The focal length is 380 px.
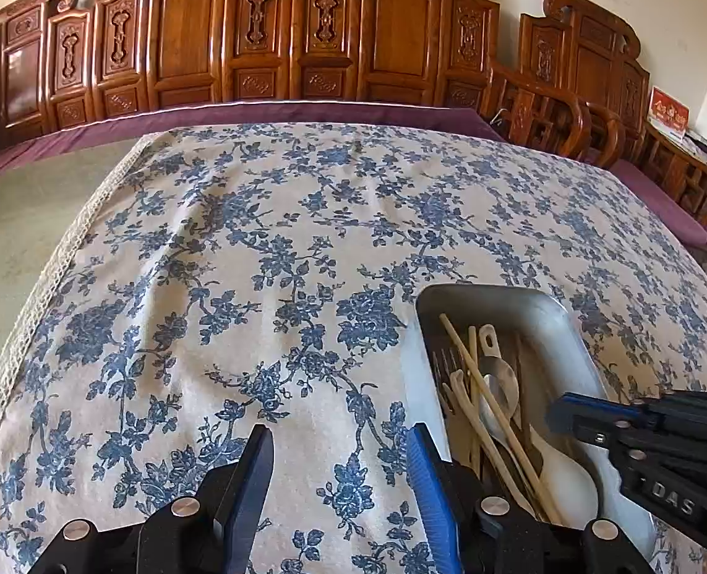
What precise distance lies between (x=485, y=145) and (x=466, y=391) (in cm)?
56.4

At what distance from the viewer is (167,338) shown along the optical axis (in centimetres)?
26.1

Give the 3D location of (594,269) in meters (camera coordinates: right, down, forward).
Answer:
(0.293, -0.030, 0.397)

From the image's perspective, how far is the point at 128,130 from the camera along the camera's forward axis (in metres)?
0.927

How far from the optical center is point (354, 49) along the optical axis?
1.090m

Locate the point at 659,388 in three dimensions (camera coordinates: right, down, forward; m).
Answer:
(0.302, 0.086, 0.273)

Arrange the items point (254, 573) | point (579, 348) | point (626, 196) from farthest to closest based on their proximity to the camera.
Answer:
point (626, 196) > point (579, 348) > point (254, 573)

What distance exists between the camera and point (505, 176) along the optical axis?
55.1 centimetres

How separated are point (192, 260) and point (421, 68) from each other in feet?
3.795

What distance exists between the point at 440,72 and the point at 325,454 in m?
1.308

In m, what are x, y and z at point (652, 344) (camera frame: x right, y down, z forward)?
(0.325, 0.049, 0.316)

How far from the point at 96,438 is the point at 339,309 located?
0.206 m

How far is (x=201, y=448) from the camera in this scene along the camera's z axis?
0.665ft

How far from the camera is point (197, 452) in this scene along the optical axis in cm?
20.1

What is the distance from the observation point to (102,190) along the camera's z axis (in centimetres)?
41.9

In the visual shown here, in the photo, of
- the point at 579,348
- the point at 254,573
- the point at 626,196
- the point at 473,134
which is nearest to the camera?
the point at 254,573

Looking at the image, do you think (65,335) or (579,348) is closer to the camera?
(579,348)

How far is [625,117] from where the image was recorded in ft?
4.039

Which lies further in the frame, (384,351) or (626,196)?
(626,196)

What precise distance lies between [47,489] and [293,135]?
565 mm

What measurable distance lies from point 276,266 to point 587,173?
0.694 metres

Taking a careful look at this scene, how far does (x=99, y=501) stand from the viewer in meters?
0.163

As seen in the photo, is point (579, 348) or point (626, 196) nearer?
point (579, 348)
